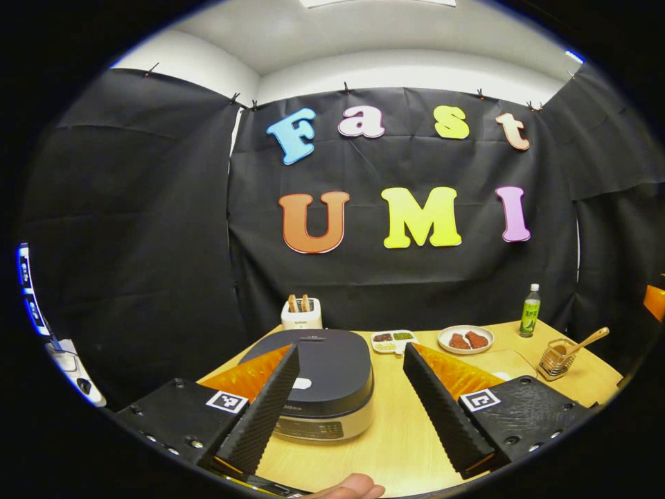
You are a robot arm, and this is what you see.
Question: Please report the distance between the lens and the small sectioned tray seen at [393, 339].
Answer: The distance from the camera to the small sectioned tray seen at [393, 339] comes out to 68.6 cm.

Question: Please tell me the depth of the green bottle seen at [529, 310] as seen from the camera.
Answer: The green bottle seen at [529, 310] appears at a camera distance of 48.9 cm.

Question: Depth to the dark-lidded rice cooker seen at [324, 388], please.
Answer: Looking through the camera, the dark-lidded rice cooker seen at [324, 388] is about 22.6 cm away.

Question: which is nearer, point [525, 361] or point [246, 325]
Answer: Measured from the camera, the closer of point [525, 361] and point [246, 325] is point [525, 361].

